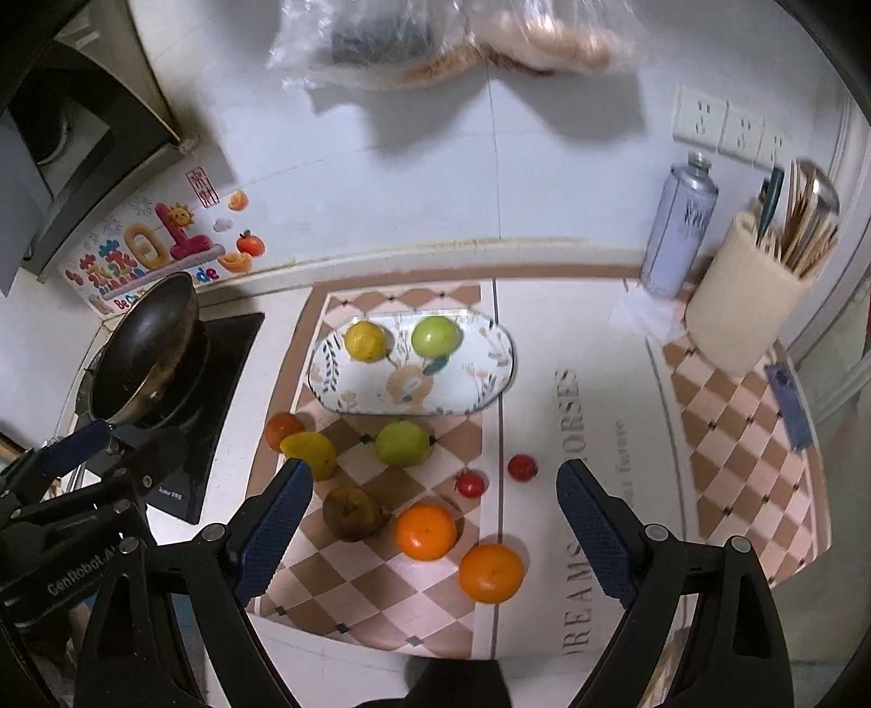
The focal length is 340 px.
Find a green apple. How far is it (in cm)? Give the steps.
Pixel: (436, 335)
Edges: (411, 342), (458, 330)
Apparent size = sqrt((458 - 411)^2 + (342 - 330)^2) = 49 px
Real size: about 6.1 cm
Depth = focal length * real size / apparent size = 340 * 6.1 / 49 = 42.3 cm
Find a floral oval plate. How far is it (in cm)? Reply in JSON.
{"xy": [403, 384], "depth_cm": 43.8}
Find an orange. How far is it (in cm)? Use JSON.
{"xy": [491, 568], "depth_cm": 26.8}
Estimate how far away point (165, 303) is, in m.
0.495
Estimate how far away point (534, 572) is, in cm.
29.6
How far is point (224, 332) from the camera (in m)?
0.572
